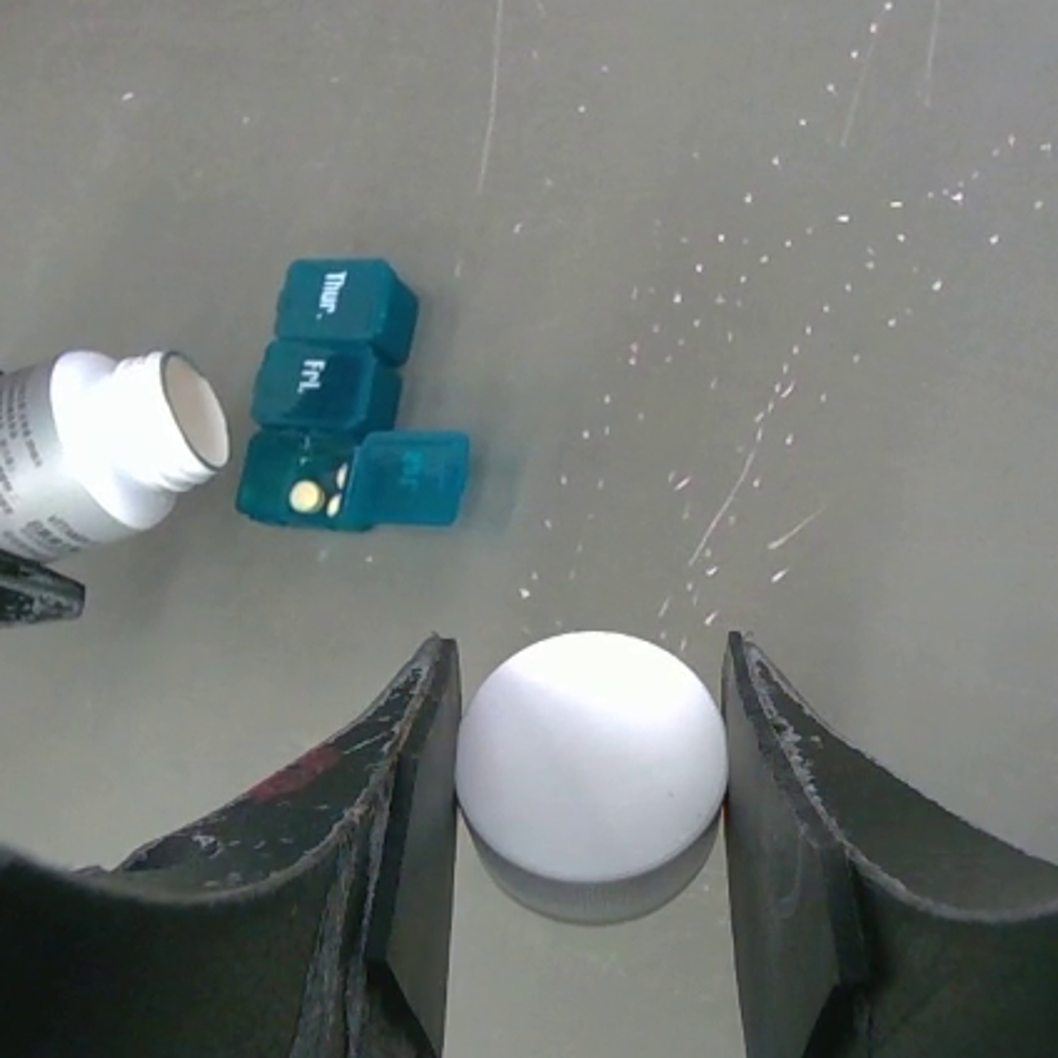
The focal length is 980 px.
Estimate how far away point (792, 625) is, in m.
0.271
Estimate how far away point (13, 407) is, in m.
0.242
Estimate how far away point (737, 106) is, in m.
0.318
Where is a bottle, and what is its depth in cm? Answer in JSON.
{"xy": [48, 460], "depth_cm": 24.1}
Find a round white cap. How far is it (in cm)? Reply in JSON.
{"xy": [592, 759], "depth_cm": 13.1}
